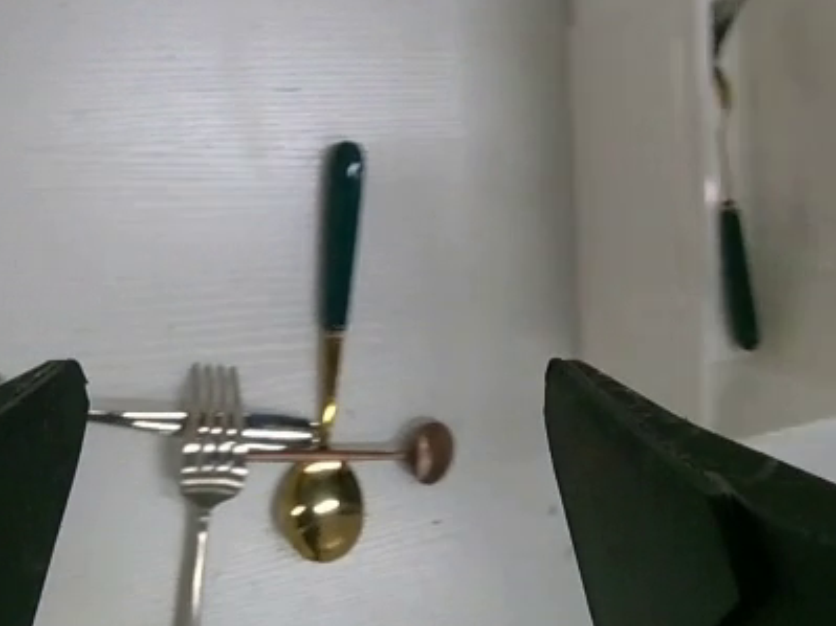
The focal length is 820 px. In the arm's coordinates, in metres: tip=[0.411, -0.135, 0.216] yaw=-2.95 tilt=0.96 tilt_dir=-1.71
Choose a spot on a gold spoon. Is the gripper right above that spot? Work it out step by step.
Gold spoon: at (323, 490)
Where the gripper would land: (123, 328)
Offset right in the picture: about 0.085 m
Offset up in the picture: about -0.075 m
Picture right, in the arm's axes = (cos(yaw), sin(yaw)) = (cos(-2.95), sin(-2.95)) = (-0.982, -0.190)
Picture up, in the arm's axes = (-sin(yaw), cos(yaw)) = (0.190, -0.982)
Move = offset right * picture right + offset up * picture up = 0.085 * (-0.982, -0.190) + (-0.075) * (0.190, -0.982) = (-0.098, 0.057) m
New position = tip + move = (0.411, -0.135) + (-0.098, 0.057) = (0.313, -0.078) m
Distance to move = sqrt((-0.098)^2 + 0.057^2) = 0.113 m
Lined up (within 0.02 m)? 0.113 >= 0.02, so no
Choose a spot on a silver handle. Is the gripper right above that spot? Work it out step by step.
Silver handle: at (198, 528)
Where the gripper would land: (123, 328)
Offset right in the picture: about 0.031 m
Offset up in the picture: about -0.087 m
Picture right, in the arm's axes = (cos(yaw), sin(yaw)) = (cos(-2.95), sin(-2.95)) = (-0.982, -0.190)
Picture up, in the arm's axes = (-sin(yaw), cos(yaw)) = (0.190, -0.982)
Move = offset right * picture right + offset up * picture up = 0.031 * (-0.982, -0.190) + (-0.087) * (0.190, -0.982) = (-0.047, 0.080) m
New position = tip + move = (0.411, -0.135) + (-0.047, 0.080) = (0.364, -0.055) m
Distance to move = sqrt((-0.047)^2 + 0.080^2) = 0.093 m
Lined up (within 0.02 m)? 0.093 >= 0.02, so no
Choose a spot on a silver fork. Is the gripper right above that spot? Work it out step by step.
Silver fork: at (212, 474)
Where the gripper would land: (123, 328)
Offset right in the picture: about 0.036 m
Offset up in the picture: about -0.063 m
Picture right, in the arm's axes = (cos(yaw), sin(yaw)) = (cos(-2.95), sin(-2.95)) = (-0.982, -0.190)
Picture up, in the arm's axes = (-sin(yaw), cos(yaw)) = (0.190, -0.982)
Move = offset right * picture right + offset up * picture up = 0.036 * (-0.982, -0.190) + (-0.063) * (0.190, -0.982) = (-0.047, 0.055) m
New position = tip + move = (0.411, -0.135) + (-0.047, 0.055) = (0.364, -0.080) m
Distance to move = sqrt((-0.047)^2 + 0.055^2) = 0.072 m
Lined up (within 0.02 m)? 0.072 >= 0.02, so no
